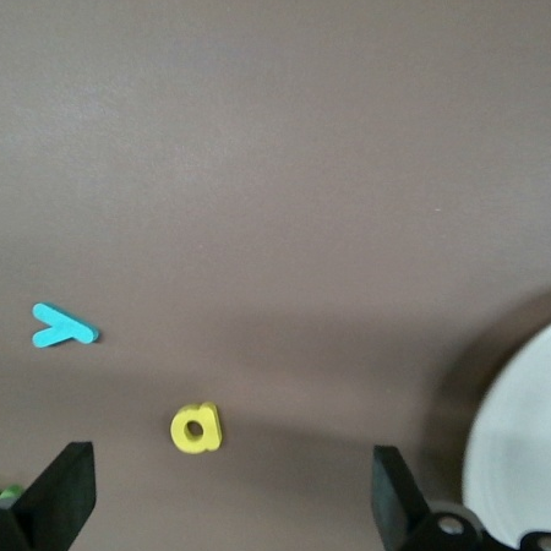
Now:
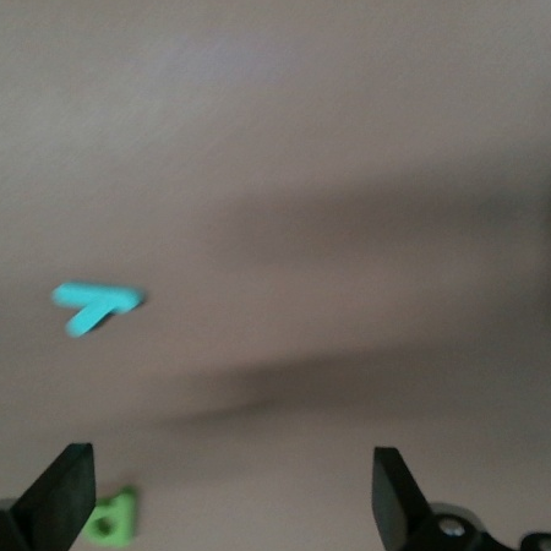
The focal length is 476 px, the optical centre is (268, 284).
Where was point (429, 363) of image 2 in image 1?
[301, 468]
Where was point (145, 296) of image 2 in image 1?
[103, 337]
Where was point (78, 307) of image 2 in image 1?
[47, 325]
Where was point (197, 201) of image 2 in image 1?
[173, 281]
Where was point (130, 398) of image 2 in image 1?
[56, 412]
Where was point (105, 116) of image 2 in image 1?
[130, 195]
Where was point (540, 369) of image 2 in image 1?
hidden
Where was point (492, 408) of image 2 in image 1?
[338, 522]
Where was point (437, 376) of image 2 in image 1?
[304, 481]
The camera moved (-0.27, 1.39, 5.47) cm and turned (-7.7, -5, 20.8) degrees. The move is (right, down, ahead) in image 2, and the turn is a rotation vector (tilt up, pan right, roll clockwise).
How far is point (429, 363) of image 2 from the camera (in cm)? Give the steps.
Match in image 1: (301, 468)
Lens distortion: small
Corrected for the turn = (301, 468) rotated by (7.7, 5, -20.8) degrees = (391, 371)
Shift in x = 391 − 429 = -38 px
Pixels from centre = 391 − 268 = 123 px
Depth = (focal length × move right − pixels from centre × move ahead) / shift = (476 × (-0.27) − 123 × 5.47) / (-38) = (-128.52 − 672.81) / (-38) = -801.33 / (-38) = 21.1 cm
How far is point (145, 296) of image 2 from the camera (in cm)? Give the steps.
Match in image 1: (103, 337)
Lens distortion: small
Corrected for the turn = (103, 337) rotated by (7.7, 5, -20.8) degrees = (166, 319)
Shift in y = 319 − 296 = 23 px
Pixels from centre = 319 − 284 = 35 px
Depth = (focal length × move down − pixels from centre × move ahead) / shift = (476 × 1.39 − 35 × 5.47) / 23 = (661.64 − 191.45) / 23 = 470.19 / 23 = 20.4 cm
